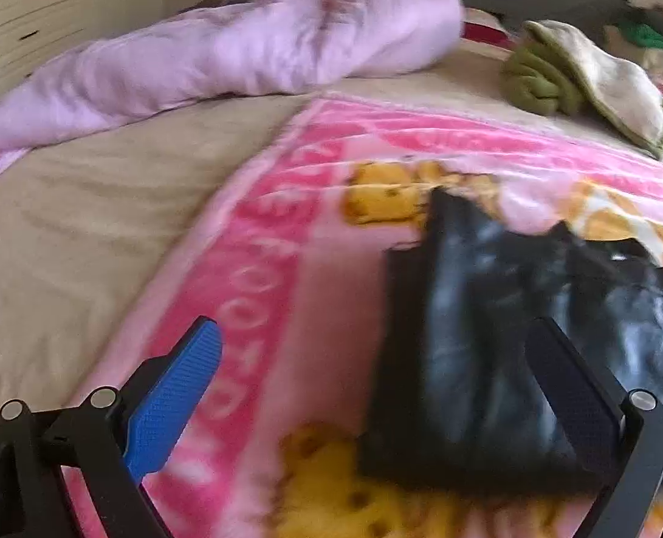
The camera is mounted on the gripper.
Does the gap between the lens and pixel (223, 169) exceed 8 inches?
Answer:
yes
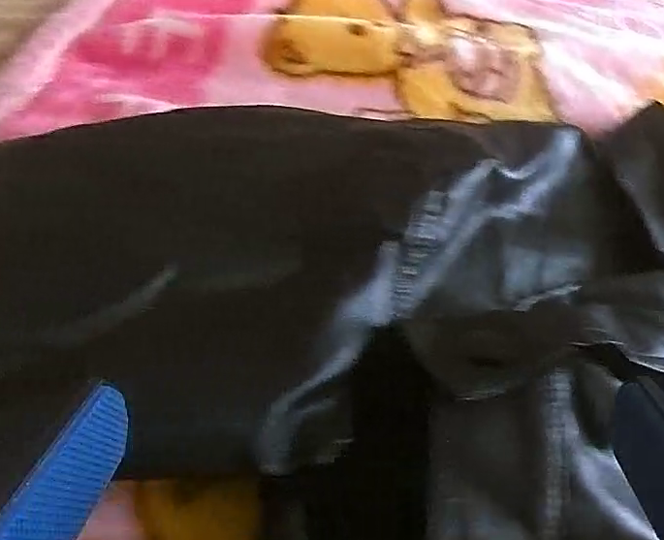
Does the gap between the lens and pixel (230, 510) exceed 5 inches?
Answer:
yes
